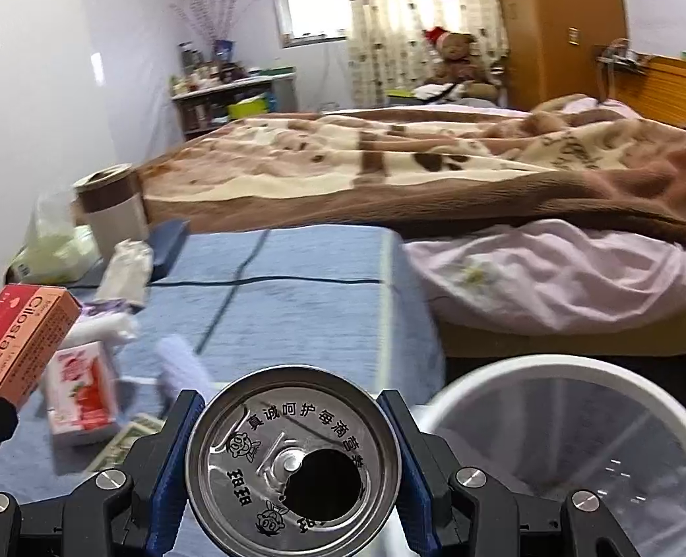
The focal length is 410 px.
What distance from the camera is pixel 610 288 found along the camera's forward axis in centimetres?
52.0

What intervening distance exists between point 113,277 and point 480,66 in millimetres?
2528

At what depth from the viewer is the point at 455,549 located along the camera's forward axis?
0.209ft

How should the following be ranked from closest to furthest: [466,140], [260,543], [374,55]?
[260,543], [466,140], [374,55]

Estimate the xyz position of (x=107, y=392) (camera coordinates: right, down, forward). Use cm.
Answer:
(-16.7, 8.1, 24.8)

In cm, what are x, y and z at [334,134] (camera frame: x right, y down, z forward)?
(-1.7, -45.8, 123.6)

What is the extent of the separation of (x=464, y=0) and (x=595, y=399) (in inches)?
104.73

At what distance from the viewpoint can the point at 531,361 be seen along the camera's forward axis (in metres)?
0.280

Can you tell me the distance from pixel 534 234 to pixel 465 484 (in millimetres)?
602

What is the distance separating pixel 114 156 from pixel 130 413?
1967 mm

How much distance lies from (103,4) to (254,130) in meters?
1.285

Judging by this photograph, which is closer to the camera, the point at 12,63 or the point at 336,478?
the point at 336,478

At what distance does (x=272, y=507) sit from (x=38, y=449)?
0.935 feet

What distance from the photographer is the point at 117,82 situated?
1.761 meters

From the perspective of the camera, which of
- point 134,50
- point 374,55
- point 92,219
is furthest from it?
point 374,55

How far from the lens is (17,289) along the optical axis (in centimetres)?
15.3

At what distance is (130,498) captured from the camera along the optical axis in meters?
0.065

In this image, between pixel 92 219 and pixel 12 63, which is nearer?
pixel 92 219

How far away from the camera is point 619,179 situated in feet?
2.120

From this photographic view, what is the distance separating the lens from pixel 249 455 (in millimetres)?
83

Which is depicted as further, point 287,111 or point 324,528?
point 287,111

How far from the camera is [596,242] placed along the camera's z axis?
0.559 m

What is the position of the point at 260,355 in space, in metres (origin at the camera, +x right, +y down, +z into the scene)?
(-0.067, 0.063, 0.324)
